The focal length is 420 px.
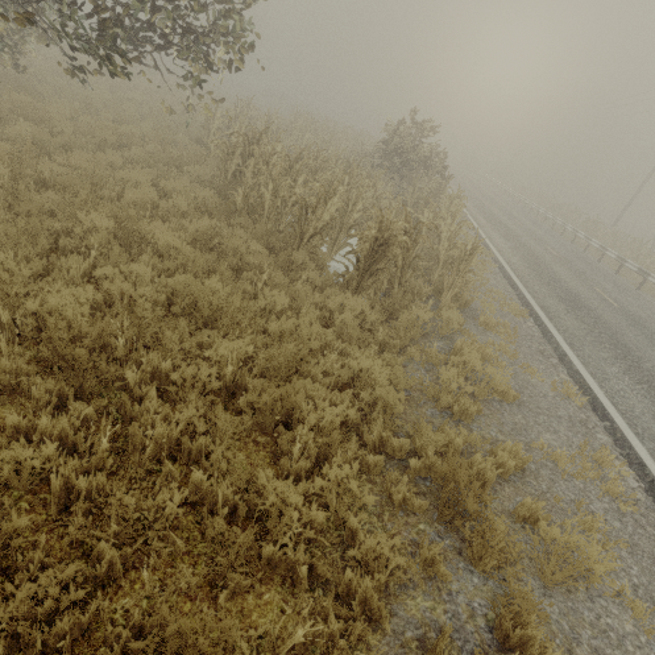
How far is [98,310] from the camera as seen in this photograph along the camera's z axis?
507 cm

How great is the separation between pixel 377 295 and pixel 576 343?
15.9 feet

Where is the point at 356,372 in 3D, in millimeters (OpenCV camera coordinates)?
(367, 589, 5515)

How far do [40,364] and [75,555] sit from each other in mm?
2257

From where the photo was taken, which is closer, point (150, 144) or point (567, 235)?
point (150, 144)

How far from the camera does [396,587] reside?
133 inches

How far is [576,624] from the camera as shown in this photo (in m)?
3.60

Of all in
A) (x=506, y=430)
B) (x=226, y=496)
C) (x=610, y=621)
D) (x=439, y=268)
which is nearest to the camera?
(x=226, y=496)

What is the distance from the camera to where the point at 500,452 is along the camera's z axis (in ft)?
16.2

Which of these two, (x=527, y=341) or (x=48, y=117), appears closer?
(x=527, y=341)

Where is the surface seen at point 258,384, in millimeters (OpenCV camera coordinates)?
(-759, 625, 4585)

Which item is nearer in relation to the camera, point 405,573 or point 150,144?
point 405,573

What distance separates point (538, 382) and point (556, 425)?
122cm

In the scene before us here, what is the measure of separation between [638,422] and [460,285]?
4.00 m

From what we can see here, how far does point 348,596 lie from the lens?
10.4 feet

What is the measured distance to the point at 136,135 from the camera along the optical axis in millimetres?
11728

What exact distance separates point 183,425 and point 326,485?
143cm

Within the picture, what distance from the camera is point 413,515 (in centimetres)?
405

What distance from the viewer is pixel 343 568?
346cm

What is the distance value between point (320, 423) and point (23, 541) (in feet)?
8.30

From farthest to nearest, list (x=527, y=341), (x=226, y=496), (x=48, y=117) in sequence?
(x=48, y=117)
(x=527, y=341)
(x=226, y=496)
